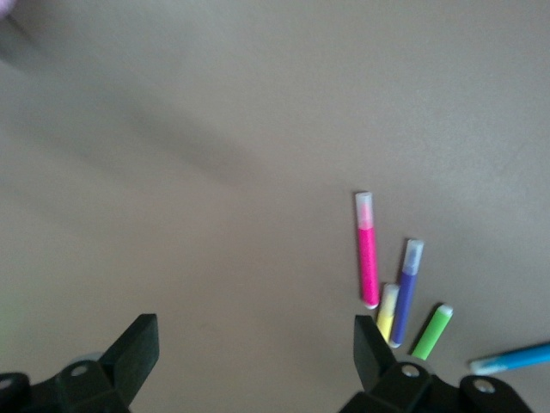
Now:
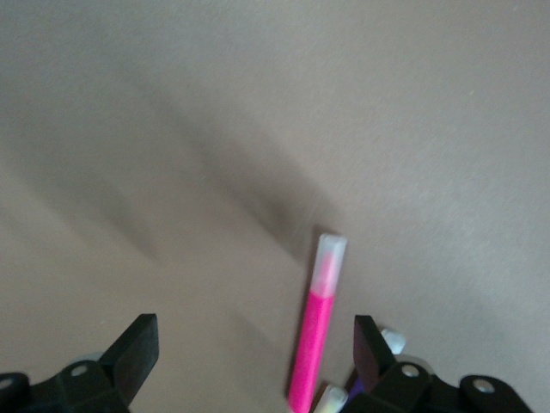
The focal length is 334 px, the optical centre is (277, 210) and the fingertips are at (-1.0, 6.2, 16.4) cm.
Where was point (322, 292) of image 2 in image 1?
[366, 226]
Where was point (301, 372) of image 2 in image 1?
[366, 279]
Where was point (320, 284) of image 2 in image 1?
[363, 222]
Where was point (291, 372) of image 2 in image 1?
[361, 279]
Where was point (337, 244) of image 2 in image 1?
[367, 196]
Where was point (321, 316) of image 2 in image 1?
[369, 240]
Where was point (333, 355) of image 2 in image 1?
[383, 263]
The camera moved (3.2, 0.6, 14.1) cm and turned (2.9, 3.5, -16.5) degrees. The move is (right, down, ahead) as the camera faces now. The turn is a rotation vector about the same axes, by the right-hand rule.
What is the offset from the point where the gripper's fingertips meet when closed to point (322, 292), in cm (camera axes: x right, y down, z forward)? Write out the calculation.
Match in image 1: (366, 226)
Lens distortion: small
With the camera's turn undone = (366, 226) rotated by (-2.9, -3.5, 16.5) degrees = (335, 264)
Disparity in y = 264 - 292 = -28 px
Pixels from centre = 264 - 210 = 54 px
Depth = (focal length * move down - pixels from centre * move ahead) / disparity = (334 * 0.6 - 54 * 14.1) / (-28) = (200.4 - 761.4) / (-28) = -561 / (-28) = 20.0 cm
Right of the camera = (x - centre x) * depth / focal length = (322 - 277) * 20.0 / 334 = 2.7 cm
Down from the camera = (y - centre y) * depth / focal length = (292 - 210) * 20.0 / 334 = 4.9 cm
From the fingertips = (right, down, depth) - fingertips = (2.7, 4.9, 20.0) - (-1.0, 6.2, 16.4) = (3.7, -1.3, 3.6) cm
If I closed now, would that point be between the fingertips? no
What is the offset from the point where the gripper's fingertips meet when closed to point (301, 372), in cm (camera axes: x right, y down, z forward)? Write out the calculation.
Match in image 1: (366, 279)
Lens distortion: small
With the camera's turn undone = (366, 279) rotated by (-2.9, -3.5, 16.5) degrees = (320, 315)
Disparity in y = 315 - 372 = -57 px
Pixels from centre = 315 - 210 = 105 px
Depth = (focal length * move down - pixels from centre * move ahead) / disparity = (334 * 0.6 - 105 * 14.1) / (-57) = (200.4 - 1480.5) / (-57) = -1280.1 / (-57) = 22.5 cm
Right of the camera = (x - centre x) * depth / focal length = (301 - 277) * 22.5 / 334 = 1.6 cm
Down from the camera = (y - centre y) * depth / focal length = (372 - 210) * 22.5 / 334 = 10.9 cm
From the fingertips = (right, down, depth) - fingertips = (1.6, 10.9, 22.5) - (-1.0, 6.2, 16.4) = (2.6, 4.7, 6.1) cm
If I closed now, would that point be between the fingertips? no
